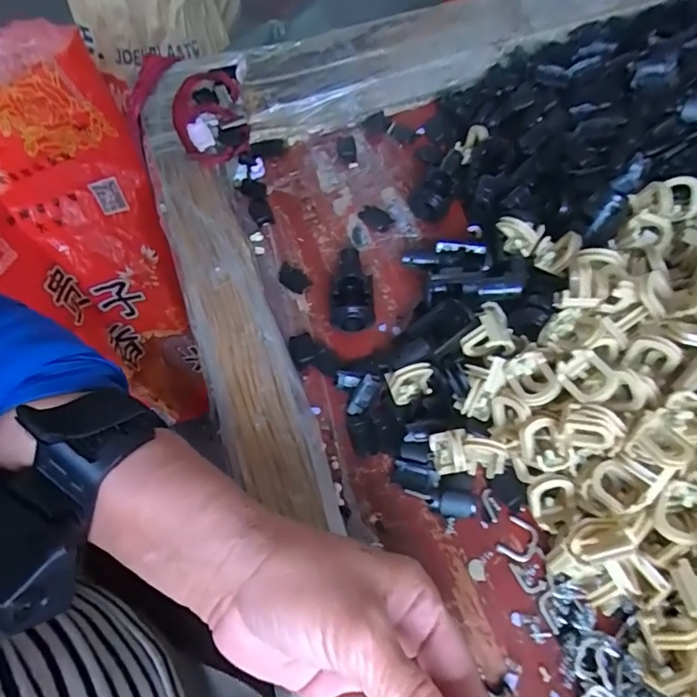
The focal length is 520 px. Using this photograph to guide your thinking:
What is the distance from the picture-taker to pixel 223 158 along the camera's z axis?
0.36m

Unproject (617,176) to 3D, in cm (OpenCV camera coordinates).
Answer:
(16.3, -10.4, 31.6)

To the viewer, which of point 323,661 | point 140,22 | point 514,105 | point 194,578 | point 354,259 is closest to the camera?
point 323,661

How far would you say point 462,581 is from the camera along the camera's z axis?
10.04 inches

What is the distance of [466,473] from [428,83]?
0.29m

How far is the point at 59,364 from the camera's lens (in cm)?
23.0

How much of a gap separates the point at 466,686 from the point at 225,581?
95mm

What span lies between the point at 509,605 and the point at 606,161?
0.854ft

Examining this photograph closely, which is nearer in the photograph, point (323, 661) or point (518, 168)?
point (323, 661)

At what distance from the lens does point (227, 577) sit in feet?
0.62

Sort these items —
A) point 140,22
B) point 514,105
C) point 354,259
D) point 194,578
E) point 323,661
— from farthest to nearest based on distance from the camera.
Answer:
point 140,22 → point 514,105 → point 354,259 → point 194,578 → point 323,661

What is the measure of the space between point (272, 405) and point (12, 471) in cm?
11.8

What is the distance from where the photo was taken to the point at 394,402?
28.7 centimetres

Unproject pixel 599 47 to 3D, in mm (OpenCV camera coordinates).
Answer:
(177, -212, 368)

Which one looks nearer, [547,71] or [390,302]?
[390,302]

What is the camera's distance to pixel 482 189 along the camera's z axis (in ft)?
1.10

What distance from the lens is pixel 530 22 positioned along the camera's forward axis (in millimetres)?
392

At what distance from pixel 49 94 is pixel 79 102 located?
0.03 meters

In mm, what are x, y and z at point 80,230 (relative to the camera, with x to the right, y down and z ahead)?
(-377, -167, 737)

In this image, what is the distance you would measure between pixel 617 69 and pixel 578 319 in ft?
0.65

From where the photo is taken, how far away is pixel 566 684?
23.2cm

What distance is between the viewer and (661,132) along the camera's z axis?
31.6 centimetres

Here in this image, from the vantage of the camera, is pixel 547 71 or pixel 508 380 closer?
pixel 508 380
